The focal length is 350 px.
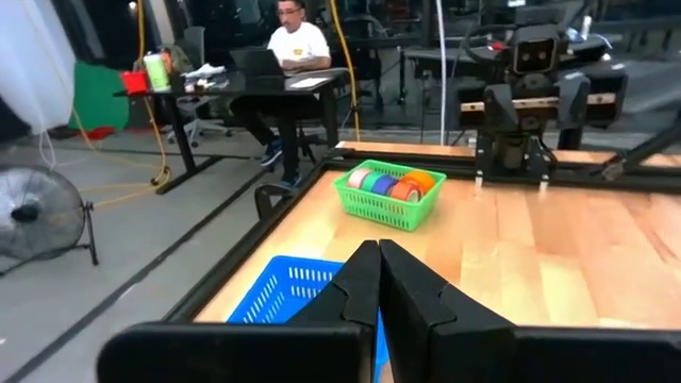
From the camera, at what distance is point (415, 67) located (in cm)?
136.3

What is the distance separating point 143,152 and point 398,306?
390.9cm

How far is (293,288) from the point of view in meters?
0.408

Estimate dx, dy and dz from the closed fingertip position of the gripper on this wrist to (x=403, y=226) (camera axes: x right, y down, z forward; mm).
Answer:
(80, 27, 409)

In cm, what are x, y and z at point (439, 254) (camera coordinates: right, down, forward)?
(13.1, 8.1, 46.8)

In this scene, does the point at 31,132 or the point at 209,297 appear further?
the point at 31,132

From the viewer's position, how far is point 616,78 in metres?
0.388

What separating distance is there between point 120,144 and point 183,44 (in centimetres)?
127.2

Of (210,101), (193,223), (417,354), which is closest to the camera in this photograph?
(417,354)

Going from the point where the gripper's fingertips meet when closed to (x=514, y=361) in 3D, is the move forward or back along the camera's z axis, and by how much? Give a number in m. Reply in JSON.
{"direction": "back", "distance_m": 0.074}

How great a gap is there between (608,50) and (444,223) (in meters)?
1.134

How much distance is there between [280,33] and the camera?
8.255ft

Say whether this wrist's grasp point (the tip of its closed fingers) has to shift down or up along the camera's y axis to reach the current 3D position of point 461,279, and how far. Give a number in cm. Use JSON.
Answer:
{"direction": "down", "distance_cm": 8.5}

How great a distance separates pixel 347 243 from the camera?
509 millimetres

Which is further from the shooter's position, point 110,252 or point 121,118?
point 121,118

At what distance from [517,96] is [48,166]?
411.3 cm

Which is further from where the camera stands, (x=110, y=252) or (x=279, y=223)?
(x=110, y=252)

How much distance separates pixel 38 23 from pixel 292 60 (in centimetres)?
314.7

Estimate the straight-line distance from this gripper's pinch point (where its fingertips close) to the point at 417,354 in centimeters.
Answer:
4.6

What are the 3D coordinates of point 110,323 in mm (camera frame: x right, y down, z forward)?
(-1010, 557, 1473)

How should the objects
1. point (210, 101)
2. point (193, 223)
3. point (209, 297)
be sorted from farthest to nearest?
point (210, 101) > point (193, 223) > point (209, 297)

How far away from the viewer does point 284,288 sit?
0.406 m

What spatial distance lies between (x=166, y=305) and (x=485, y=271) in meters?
1.532

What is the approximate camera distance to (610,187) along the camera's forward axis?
0.582 m

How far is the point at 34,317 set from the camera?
155.0 cm

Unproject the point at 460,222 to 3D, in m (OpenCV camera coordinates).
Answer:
(0.180, 0.043, 0.532)

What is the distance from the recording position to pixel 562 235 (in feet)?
1.592
